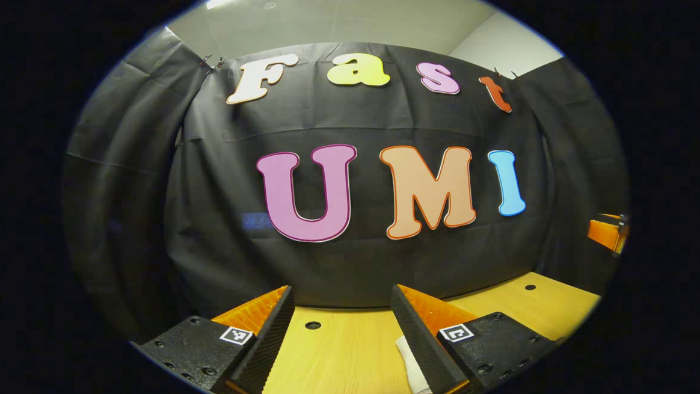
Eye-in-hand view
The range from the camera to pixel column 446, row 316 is 7.9cm.
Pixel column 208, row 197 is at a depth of 51.4cm.
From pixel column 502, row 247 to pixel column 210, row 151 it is 110.0cm.
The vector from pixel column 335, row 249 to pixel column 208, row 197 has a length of 46.3cm.
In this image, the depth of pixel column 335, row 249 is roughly 54.6cm.
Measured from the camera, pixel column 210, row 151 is 50.5cm away.
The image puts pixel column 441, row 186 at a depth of 54.8cm.
